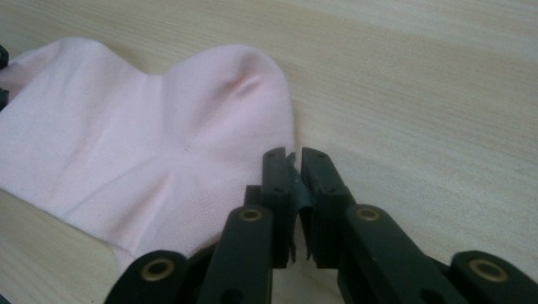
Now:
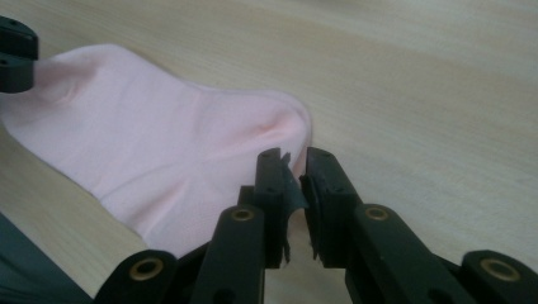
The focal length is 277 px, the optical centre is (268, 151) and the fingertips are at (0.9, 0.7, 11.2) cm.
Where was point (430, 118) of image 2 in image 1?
[419, 105]
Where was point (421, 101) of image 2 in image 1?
[408, 87]
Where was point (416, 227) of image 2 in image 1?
[408, 228]
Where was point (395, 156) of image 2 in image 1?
[382, 149]
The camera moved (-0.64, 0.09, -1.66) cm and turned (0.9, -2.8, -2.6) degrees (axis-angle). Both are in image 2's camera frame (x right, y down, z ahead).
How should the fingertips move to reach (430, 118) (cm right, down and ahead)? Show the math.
Match in image 1: (419, 105)
Lens distortion: small
Without the rotation = (419, 105) rotated by (-0.9, 2.8, 2.6) degrees = (439, 116)
Parallax in x = 439 - 430 = 9 px, too small to triangulate
Estimated depth ~ 13.1 cm
Right of the camera = (x - centre x) * depth / focal length = (430 - 268) * 13.1 / 277 = 7.7 cm
Down from the camera = (y - centre y) * depth / focal length = (118 - 151) * 13.1 / 277 = -1.6 cm
From the fingertips = (right, down, depth) - fingertips = (7.7, -1.6, 13.1) - (0.9, 0.7, 11.2) = (6.8, -2.3, 1.9) cm
Between the fingers? no
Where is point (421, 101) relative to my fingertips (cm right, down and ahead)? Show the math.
Match in image 1: (408, 87)
Lens distortion: small
Without the rotation = (408, 87) rotated by (-0.9, 2.8, 2.6) degrees = (428, 97)
Parallax in x = 428 - 421 = 7 px, too small to triangulate
Estimated depth ~ 13.4 cm
Right of the camera = (x - centre x) * depth / focal length = (421 - 268) * 13.4 / 277 = 7.4 cm
Down from the camera = (y - centre y) * depth / focal length = (101 - 151) * 13.4 / 277 = -2.4 cm
From the fingertips = (right, down, depth) - fingertips = (7.4, -2.4, 13.4) - (0.9, 0.7, 11.2) = (6.5, -3.1, 2.2) cm
Between the fingers? no
